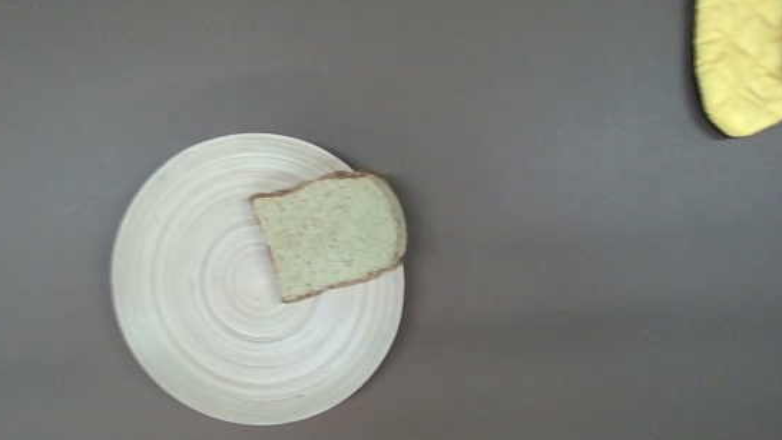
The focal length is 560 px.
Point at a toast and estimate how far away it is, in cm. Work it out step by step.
Position in the image: (331, 237)
Opposite edges: (268, 250), (402, 211)
Span in the image = √((402 - 268)² + (250 - 211)²) = 140 px
Physical span ≈ 14.1 cm
Depth = focal length · physical span / span in the image = 560 · 14.1 / 140 = 56.4 cm
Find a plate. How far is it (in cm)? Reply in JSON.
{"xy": [215, 313], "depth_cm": 60.0}
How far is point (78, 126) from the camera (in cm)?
59.5
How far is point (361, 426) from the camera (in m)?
0.630
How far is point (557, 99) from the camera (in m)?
0.571
